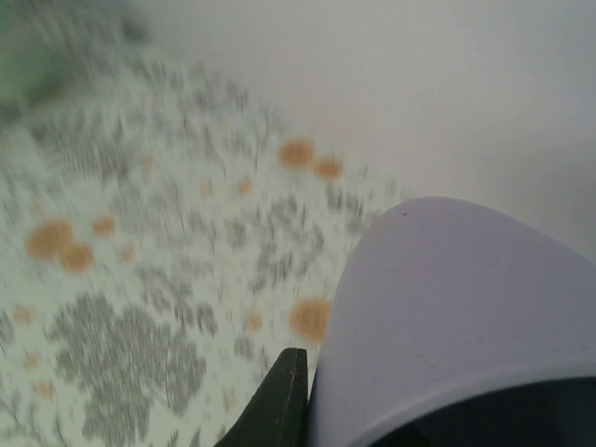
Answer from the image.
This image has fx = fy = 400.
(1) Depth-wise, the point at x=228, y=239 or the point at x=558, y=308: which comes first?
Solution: In the depth comparison of the point at x=228, y=239 and the point at x=558, y=308, the closer one is the point at x=558, y=308.
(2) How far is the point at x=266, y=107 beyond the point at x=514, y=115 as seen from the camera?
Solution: Seen from the camera, the point at x=266, y=107 lies further off than the point at x=514, y=115 by about 21.3 cm.
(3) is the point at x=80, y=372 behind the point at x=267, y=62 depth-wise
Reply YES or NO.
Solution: NO
